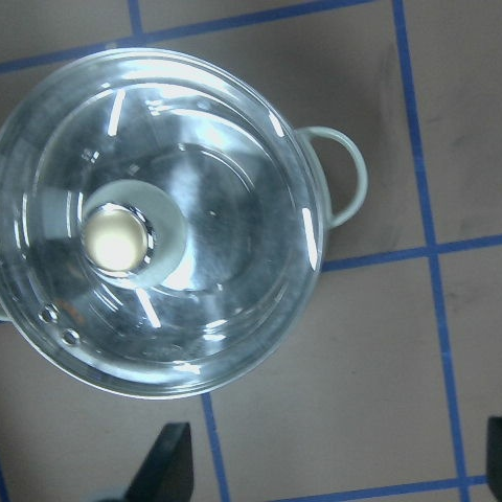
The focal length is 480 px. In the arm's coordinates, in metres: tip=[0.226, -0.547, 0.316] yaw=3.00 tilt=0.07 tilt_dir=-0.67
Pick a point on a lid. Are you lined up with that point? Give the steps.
Lid: pixel (154, 232)
Going straight down, the gripper lands at: (331, 291)
Gap right in the image ≈ -0.106 m
Gap up in the image ≈ 0.064 m
Image right, in the arm's axes = (cos(yaw), sin(yaw)) = (cos(3.00), sin(3.00)) = (-0.990, 0.141)
Image up, in the arm's axes = (-sin(yaw), cos(yaw)) = (-0.141, -0.990)
Move = gap right · image right + gap up · image up = -0.106 · (-0.990, 0.141) + 0.064 · (-0.141, -0.990) = (0.096, -0.078) m
Target = tip + move = (0.226, -0.547) + (0.096, -0.078) = (0.322, -0.625) m
Distance to move = √(0.096² + (-0.078)²) = 0.124 m
Lined up (within 0.02 m)? 0.124 ≥ 0.02, so no
